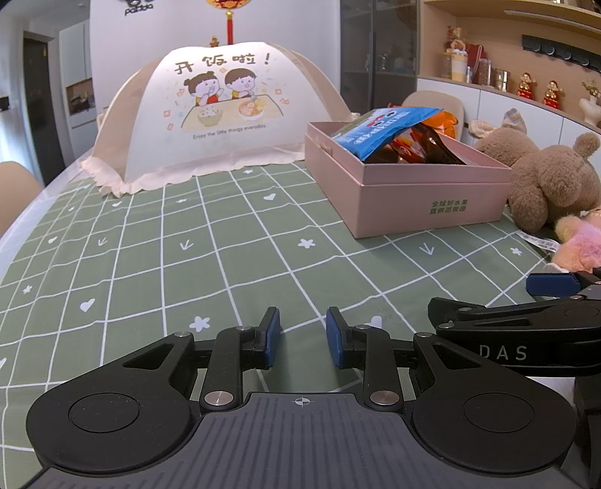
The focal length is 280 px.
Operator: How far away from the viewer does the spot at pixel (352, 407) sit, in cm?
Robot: 5.7
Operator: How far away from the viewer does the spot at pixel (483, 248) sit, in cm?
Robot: 23.0
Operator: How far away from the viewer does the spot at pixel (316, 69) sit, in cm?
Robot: 65.1
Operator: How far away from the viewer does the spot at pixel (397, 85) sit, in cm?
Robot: 139.8
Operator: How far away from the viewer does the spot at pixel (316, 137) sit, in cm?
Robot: 32.3
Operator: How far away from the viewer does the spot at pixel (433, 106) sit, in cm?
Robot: 109.9
